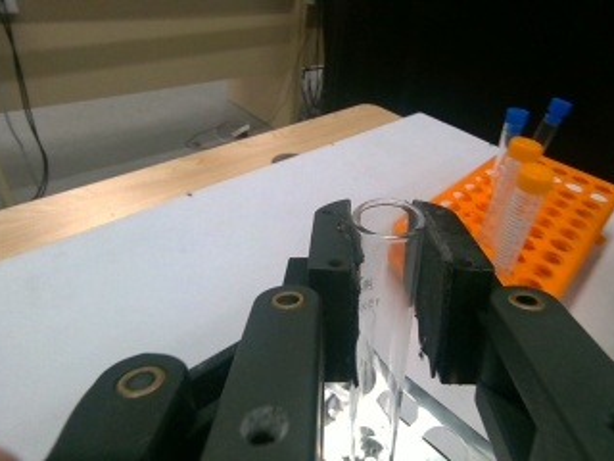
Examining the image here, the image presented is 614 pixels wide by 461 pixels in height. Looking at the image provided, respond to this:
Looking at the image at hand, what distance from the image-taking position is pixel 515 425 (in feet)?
0.219

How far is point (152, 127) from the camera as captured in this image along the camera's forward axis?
2004 millimetres

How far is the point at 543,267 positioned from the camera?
294 mm

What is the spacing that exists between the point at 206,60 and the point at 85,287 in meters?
1.528

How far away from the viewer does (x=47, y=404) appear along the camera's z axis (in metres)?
0.246

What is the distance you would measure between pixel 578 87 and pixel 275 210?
3.106ft

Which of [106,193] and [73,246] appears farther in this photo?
[106,193]

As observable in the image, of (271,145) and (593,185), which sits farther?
(271,145)

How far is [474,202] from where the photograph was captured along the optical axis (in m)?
0.357

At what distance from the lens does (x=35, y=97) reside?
1.385 m

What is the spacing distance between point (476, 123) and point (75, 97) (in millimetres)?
1316

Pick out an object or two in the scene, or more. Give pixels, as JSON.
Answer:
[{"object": "glass tube", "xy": [386, 289]}]

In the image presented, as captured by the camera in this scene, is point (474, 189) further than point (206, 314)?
Yes

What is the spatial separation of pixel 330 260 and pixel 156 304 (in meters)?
0.257

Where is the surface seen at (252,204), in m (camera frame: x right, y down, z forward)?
(-0.053, -0.025, 0.415)

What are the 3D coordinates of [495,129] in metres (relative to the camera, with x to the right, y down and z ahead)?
(0.551, -0.293, 1.170)

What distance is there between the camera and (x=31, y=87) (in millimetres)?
1364

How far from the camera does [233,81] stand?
6.773 ft
